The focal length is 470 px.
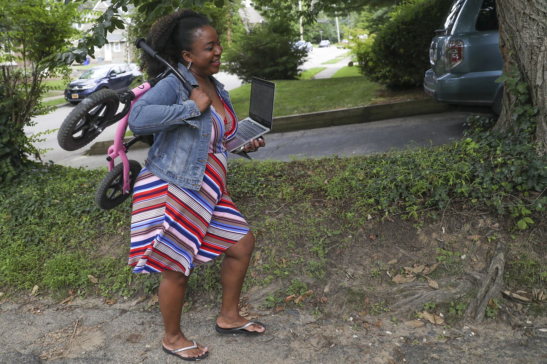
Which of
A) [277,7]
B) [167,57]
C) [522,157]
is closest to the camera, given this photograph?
[167,57]

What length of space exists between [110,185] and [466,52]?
477 centimetres

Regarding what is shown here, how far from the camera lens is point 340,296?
3.46 m

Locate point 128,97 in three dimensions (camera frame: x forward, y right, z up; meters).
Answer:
(2.60, -0.80, 0.47)

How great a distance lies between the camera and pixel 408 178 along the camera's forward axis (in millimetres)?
3938

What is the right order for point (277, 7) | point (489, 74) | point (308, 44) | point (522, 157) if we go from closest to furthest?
point (522, 157) → point (489, 74) → point (277, 7) → point (308, 44)

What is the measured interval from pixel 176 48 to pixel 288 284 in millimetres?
1929

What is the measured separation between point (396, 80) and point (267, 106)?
7.79 meters

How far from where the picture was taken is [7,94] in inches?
224

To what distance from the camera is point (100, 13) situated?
17.6ft

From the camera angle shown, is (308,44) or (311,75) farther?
(311,75)

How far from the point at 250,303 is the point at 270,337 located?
48 cm

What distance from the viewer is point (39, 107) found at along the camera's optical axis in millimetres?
6008

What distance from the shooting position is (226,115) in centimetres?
303

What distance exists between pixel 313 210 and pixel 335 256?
1.79 ft

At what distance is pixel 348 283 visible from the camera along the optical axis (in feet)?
11.6

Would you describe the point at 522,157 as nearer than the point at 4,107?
Yes

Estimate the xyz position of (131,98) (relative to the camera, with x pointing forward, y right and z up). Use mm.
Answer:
(2625, -796, 469)

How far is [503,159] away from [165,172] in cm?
267

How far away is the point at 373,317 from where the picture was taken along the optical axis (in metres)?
3.31

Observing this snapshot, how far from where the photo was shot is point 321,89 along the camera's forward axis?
12.3 metres

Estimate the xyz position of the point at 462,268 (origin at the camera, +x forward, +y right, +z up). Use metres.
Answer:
(3.42, 1.38, -0.63)

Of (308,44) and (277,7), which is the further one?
(308,44)
